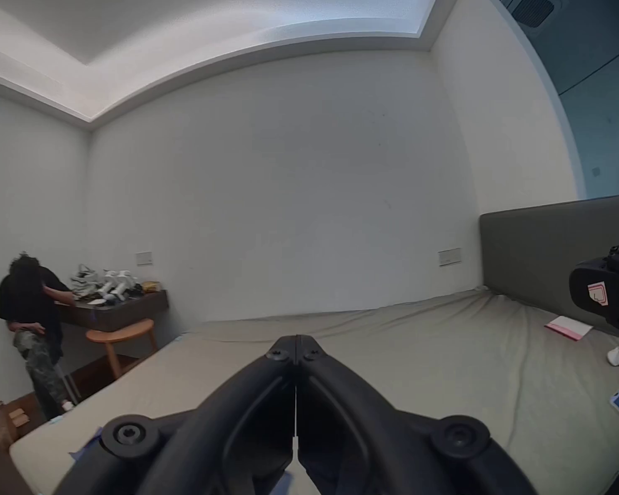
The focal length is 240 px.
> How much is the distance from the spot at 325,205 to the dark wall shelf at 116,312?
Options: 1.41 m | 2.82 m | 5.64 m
1.41 m
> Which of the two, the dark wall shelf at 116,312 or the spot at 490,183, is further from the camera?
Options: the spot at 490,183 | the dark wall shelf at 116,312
the spot at 490,183
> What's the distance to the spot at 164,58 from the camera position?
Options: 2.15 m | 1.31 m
1.31 m
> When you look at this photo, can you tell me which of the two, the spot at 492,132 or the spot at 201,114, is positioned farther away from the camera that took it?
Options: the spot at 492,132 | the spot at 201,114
the spot at 201,114
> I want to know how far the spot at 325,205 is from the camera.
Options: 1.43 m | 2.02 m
1.43 m
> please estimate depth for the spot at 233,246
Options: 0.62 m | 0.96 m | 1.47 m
1.47 m
